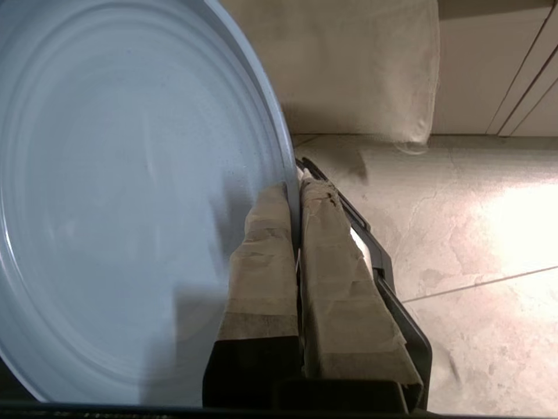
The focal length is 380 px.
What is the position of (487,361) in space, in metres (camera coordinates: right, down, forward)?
(0.324, 0.237, 0.590)

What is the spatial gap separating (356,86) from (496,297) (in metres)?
0.45

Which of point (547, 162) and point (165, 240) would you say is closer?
point (165, 240)

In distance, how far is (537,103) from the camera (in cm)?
39.9

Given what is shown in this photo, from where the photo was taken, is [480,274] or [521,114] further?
[480,274]

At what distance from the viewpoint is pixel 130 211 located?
0.579 ft

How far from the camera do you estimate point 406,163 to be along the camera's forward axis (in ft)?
2.12

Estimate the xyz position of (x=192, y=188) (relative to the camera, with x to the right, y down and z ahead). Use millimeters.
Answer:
(-38, -9, 163)

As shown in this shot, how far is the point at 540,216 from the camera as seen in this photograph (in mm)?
570

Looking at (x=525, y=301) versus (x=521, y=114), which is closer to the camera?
(x=521, y=114)

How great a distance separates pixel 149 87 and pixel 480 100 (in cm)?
37.9

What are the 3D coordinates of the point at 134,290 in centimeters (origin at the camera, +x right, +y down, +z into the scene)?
(-7.2, 4.0, 18.2)

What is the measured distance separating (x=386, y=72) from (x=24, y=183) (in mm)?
259

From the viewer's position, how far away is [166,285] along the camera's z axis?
17.7 cm

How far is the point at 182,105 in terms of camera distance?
154 millimetres

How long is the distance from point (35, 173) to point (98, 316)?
79 millimetres

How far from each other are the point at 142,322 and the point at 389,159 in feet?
1.83

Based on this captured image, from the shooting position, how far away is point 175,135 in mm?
160

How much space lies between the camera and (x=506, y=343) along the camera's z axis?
581 millimetres

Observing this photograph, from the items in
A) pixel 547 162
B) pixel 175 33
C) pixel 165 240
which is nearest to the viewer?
pixel 175 33

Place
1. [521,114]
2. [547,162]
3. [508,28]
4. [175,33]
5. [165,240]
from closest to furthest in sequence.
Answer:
[175,33] < [165,240] < [508,28] < [521,114] < [547,162]

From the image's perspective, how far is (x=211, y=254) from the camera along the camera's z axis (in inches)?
6.55
